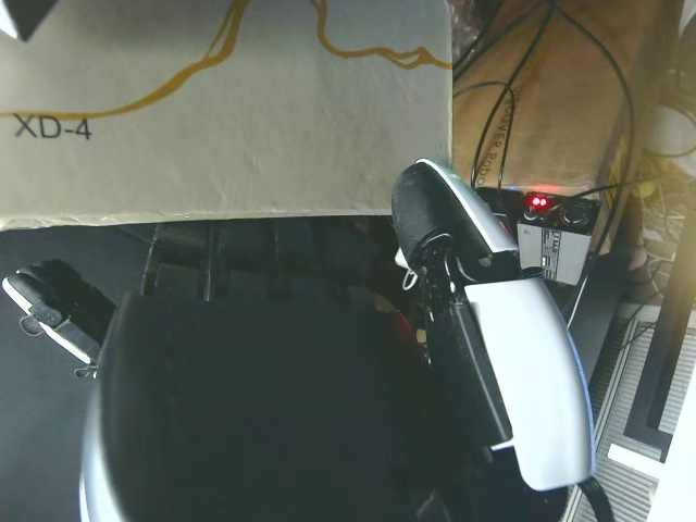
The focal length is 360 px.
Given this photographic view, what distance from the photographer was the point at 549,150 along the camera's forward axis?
504 mm

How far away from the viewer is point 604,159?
18.47 inches

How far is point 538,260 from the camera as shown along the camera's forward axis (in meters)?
0.593

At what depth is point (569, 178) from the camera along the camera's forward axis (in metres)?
0.481

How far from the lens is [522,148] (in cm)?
53.0

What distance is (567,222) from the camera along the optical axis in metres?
0.486

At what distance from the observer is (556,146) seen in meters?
0.499

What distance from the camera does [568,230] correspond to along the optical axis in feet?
1.595
